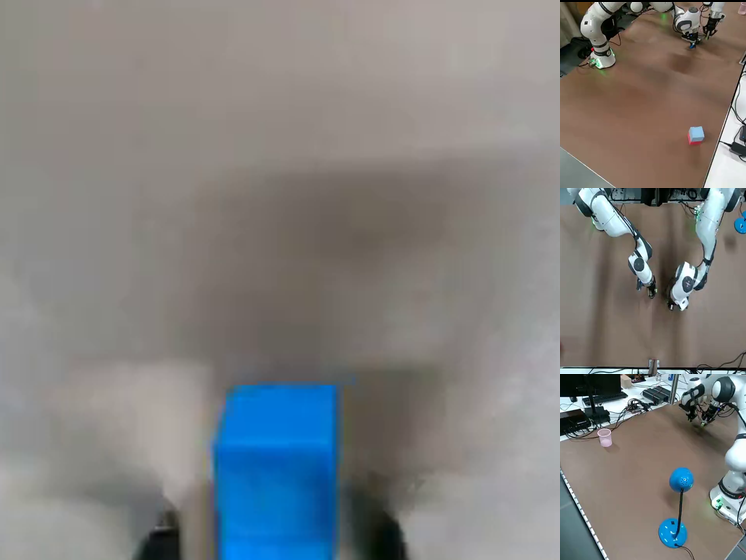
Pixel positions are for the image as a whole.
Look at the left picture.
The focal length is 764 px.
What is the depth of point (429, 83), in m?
0.120
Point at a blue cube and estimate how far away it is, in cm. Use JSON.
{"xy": [273, 476], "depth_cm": 12.1}
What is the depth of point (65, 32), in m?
0.120
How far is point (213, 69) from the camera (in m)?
0.121
